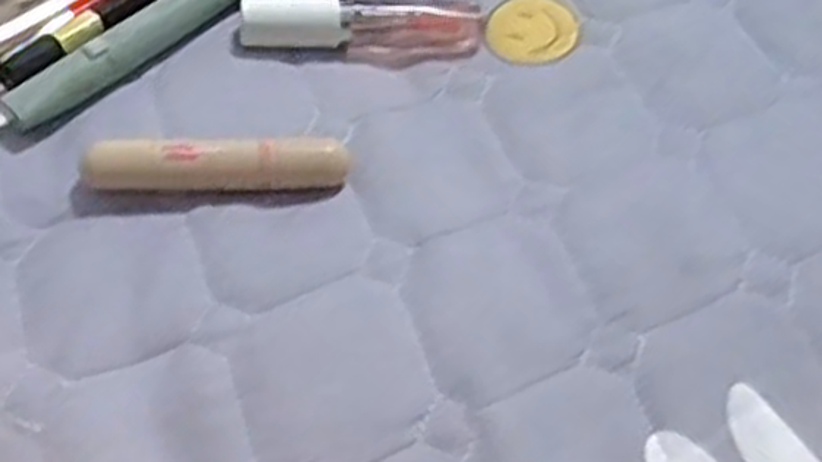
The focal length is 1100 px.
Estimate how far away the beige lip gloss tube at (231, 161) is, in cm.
43.0
